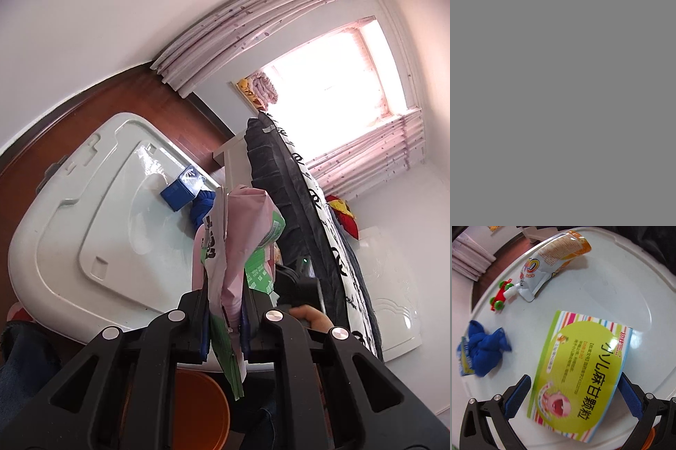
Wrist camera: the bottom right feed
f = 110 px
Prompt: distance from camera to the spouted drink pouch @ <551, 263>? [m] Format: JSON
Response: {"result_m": 0.135}

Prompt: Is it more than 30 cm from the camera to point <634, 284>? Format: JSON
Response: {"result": false}

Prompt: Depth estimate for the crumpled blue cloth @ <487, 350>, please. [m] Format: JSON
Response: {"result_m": 0.143}

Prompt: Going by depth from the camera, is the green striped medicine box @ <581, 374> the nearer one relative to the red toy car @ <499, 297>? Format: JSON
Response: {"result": true}

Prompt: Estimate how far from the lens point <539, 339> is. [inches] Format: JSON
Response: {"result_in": 5.9}

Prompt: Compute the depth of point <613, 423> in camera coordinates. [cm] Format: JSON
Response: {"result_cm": 9.8}

